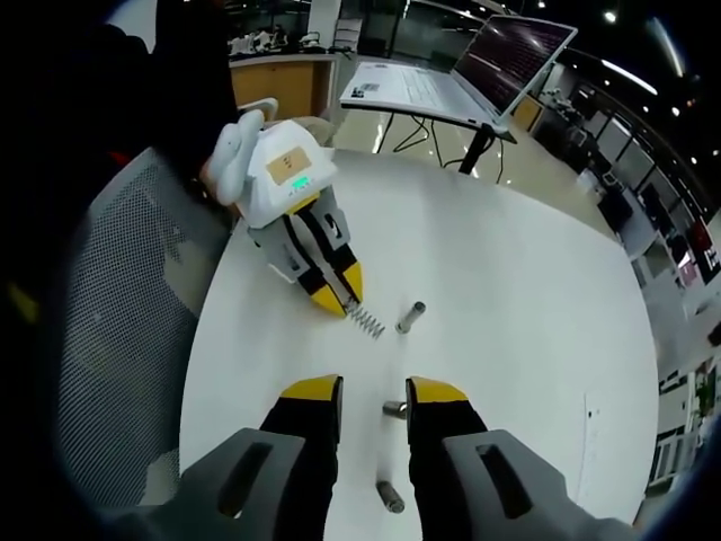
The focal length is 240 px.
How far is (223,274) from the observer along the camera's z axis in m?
0.258

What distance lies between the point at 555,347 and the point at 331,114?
2.283 meters

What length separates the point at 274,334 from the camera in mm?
235

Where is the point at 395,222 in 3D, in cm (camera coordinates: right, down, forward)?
(3.8, -7.6, 33.8)

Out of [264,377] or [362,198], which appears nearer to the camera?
[264,377]

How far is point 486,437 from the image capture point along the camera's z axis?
0.177ft

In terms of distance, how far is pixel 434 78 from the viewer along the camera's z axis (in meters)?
0.390

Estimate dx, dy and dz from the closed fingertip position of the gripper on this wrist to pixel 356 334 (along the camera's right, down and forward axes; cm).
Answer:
(-1.8, 0.1, 12.4)

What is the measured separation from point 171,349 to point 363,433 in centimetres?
23.8

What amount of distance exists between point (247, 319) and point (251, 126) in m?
0.199

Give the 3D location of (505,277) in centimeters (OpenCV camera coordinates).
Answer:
(20.6, 0.4, 32.1)

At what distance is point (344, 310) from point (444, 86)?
478 mm

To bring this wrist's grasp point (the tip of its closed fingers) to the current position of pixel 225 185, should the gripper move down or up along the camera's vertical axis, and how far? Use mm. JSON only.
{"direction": "up", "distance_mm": 111}

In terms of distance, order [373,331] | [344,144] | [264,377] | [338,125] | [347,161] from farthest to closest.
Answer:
[338,125] > [344,144] > [347,161] > [373,331] > [264,377]

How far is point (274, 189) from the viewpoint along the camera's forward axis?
123 mm

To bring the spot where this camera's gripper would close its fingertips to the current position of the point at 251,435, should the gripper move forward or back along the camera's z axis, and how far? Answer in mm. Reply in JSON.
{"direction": "back", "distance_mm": 70}

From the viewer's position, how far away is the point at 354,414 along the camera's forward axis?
8.12 inches

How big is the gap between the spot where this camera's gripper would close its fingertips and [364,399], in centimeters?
10.9

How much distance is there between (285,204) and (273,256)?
0.078 metres

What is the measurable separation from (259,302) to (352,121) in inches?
92.96

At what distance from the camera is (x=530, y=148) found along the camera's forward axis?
109.09 inches

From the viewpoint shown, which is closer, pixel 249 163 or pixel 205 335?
pixel 249 163

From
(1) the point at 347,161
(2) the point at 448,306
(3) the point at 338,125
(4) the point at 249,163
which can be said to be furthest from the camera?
(3) the point at 338,125

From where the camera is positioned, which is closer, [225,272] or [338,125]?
[225,272]

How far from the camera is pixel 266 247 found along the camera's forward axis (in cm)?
18.9

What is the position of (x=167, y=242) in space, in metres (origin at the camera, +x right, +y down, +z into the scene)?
(-0.235, -0.038, 0.202)

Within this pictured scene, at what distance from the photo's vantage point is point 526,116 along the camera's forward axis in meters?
3.074
